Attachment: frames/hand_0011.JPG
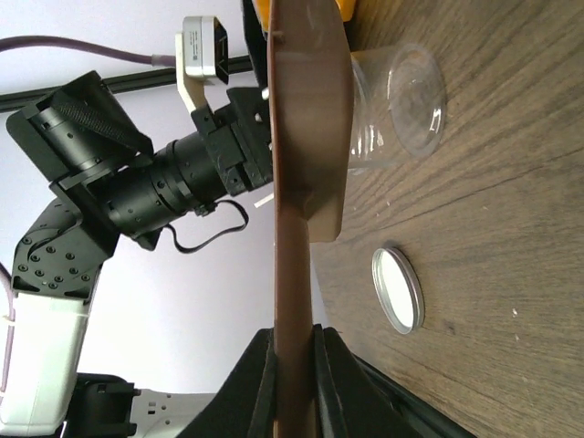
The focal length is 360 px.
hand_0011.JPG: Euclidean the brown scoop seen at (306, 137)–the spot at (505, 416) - 0.246 meters
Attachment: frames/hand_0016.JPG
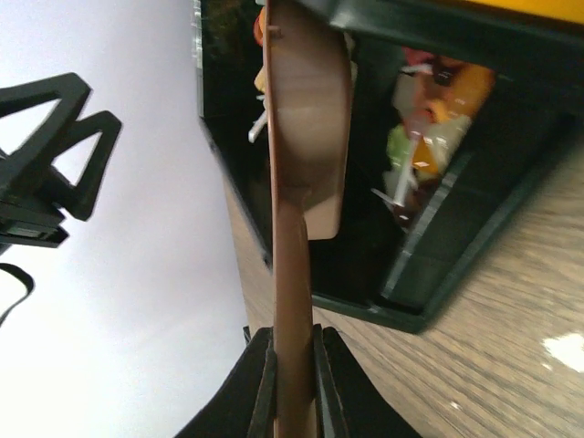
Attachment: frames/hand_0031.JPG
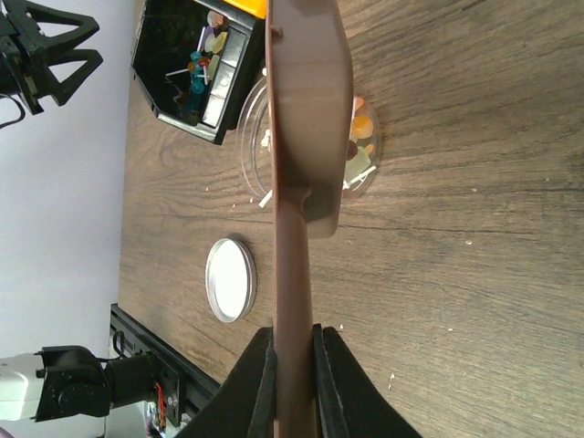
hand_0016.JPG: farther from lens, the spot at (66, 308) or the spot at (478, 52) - the spot at (66, 308)
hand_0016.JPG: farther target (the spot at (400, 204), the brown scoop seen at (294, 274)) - the spot at (400, 204)
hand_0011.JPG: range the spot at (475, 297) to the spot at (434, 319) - 0.071 meters
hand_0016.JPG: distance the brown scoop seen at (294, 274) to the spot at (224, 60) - 0.163 meters
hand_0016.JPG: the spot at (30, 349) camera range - 0.538 meters
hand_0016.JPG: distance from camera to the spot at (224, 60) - 0.206 meters
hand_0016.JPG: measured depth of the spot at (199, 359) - 0.663 meters
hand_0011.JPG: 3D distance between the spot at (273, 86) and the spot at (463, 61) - 0.154 meters
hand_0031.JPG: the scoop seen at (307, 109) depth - 0.096 meters
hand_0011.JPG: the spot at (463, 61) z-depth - 0.197 meters
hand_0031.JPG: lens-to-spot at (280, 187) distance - 0.110 meters
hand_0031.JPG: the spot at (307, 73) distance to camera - 0.094 meters
